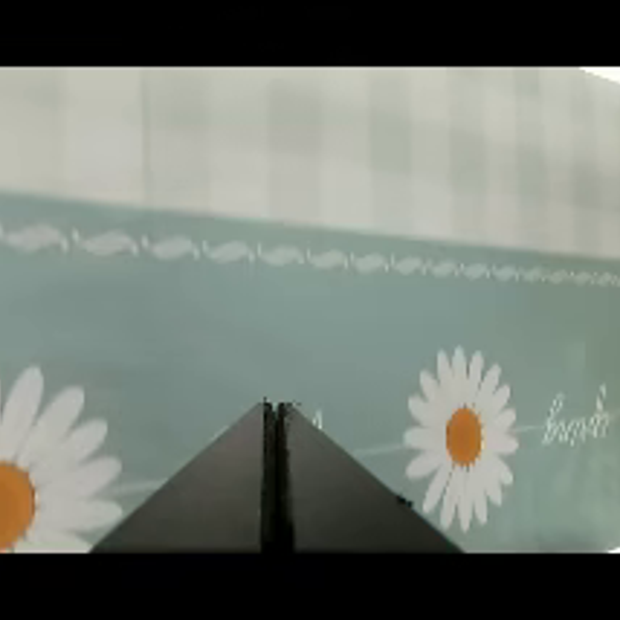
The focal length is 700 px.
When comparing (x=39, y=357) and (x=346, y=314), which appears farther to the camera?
(x=346, y=314)

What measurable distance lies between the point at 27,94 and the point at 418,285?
27.0 centimetres

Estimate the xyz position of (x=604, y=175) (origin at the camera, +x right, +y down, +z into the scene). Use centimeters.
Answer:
(26.2, -12.0, 63.2)

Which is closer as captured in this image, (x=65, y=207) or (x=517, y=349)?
(x=65, y=207)

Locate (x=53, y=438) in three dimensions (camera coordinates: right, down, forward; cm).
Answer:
(-11.7, 5.9, 31.2)

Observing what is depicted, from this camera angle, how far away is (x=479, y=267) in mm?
514

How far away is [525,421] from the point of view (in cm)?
54.0

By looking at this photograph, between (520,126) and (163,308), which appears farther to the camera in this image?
(520,126)

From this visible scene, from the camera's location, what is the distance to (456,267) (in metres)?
0.50

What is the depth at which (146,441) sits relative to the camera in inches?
13.41

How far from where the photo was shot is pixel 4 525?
295mm

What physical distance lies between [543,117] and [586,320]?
174 mm

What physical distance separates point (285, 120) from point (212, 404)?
0.17 metres

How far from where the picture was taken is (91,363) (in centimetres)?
32.5

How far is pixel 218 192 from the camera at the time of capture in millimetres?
376

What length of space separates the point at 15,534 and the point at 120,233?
0.480ft

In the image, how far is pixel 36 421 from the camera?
307mm

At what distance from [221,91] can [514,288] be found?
279 millimetres

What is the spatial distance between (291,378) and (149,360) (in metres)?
0.09

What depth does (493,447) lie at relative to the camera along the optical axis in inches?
20.22

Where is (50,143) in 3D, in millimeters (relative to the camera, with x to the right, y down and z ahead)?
(-120, -77, 318)
